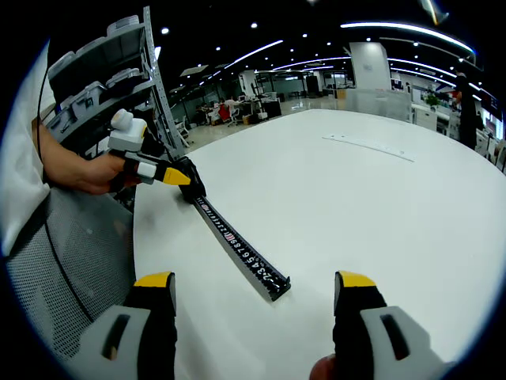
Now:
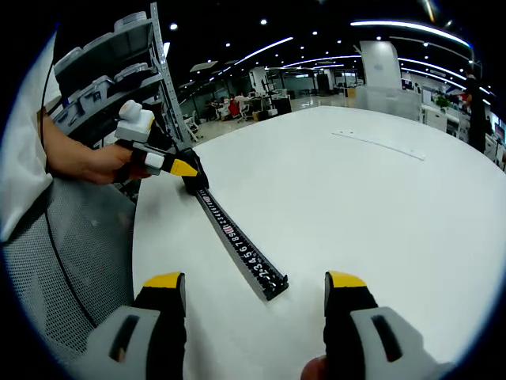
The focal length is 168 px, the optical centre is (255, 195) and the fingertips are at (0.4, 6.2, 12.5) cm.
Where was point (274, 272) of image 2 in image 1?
[277, 275]
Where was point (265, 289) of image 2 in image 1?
[270, 291]
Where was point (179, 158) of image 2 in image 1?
[173, 167]
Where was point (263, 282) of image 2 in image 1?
[268, 284]
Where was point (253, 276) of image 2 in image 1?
[257, 280]
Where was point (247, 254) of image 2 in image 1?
[250, 259]
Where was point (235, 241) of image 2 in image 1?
[237, 248]
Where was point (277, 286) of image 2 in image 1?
[280, 287]
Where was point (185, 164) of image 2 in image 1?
[178, 172]
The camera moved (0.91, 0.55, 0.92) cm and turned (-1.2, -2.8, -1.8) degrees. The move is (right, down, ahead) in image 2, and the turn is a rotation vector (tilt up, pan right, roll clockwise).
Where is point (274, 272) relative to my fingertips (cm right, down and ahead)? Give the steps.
Same point in image 1: (277, 275)
Lens distortion: small
Corrected for the turn = (277, 275) rotated by (1.2, 2.8, 1.8) degrees = (283, 272)
Disparity in x = 283 - 274 = 9 px, too small to triangulate
Depth ~ 14.3 cm
Right of the camera ~ 1.7 cm
Down from the camera ~ 7.1 cm
Offset = (right, down, depth) - fingertips = (1.7, 7.1, 14.3) - (0.4, 6.2, 12.5) = (1.3, 0.9, 1.8) cm
Between the fingers? no
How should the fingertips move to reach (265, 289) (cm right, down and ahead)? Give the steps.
Same point in image 1: (270, 291)
Lens distortion: large, but it mostly cancels out here
Corrected for the turn = (270, 291) rotated by (1.2, 2.8, 1.8) degrees = (275, 287)
Disparity in x = 275 - 265 = 10 px
Pixels from centre = 275 - 255 = 20 px
Depth = (focal length * move right - pixels from centre * move ahead) / disparity = (168 * 0.91 - 20 * 0.92) / 10 = (152.88 - 18.4) / 10 = 134.48 / 10 = 13.4 cm
Right of the camera ~ 0.9 cm
Down from the camera ~ 8.4 cm
Offset = (right, down, depth) - fingertips = (0.9, 8.4, 13.4) - (0.4, 6.2, 12.5) = (0.5, 2.2, 0.9) cm
Between the fingers? no
